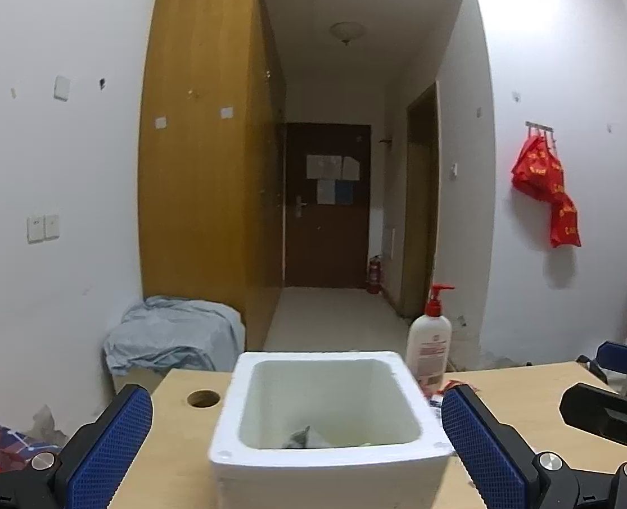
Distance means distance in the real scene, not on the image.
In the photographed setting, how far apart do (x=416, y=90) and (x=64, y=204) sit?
2815mm

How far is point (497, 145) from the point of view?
61.05 inches

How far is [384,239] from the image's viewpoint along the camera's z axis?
13.493ft

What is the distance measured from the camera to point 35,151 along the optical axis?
0.85 meters

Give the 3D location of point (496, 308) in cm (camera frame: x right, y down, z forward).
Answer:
(99.1, 26.9, 167.3)

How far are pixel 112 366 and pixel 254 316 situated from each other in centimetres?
95.1

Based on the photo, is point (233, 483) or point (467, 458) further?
point (233, 483)

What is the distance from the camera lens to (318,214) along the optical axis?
13.894ft

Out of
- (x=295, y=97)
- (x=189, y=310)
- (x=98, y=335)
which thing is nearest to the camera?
(x=98, y=335)

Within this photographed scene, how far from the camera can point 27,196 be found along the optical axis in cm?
83.6

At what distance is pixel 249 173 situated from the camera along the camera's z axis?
5.984 ft

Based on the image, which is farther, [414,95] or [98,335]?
[414,95]

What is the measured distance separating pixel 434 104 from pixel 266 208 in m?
1.54

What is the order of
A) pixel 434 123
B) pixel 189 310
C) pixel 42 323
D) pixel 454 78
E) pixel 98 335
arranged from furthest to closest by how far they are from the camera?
pixel 434 123 → pixel 454 78 → pixel 189 310 → pixel 98 335 → pixel 42 323

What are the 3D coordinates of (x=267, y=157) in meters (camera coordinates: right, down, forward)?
(-0.345, -0.760, 2.602)

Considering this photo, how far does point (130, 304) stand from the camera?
1.59 metres

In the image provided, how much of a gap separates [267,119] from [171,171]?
1.08 m

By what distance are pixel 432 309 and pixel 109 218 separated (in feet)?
4.69

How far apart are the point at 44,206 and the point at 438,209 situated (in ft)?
7.76

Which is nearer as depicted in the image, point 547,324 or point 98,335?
point 98,335

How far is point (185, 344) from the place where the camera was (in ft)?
4.29

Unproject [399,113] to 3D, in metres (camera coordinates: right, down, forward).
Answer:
(0.897, -1.477, 3.319)

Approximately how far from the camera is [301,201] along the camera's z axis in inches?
165.82
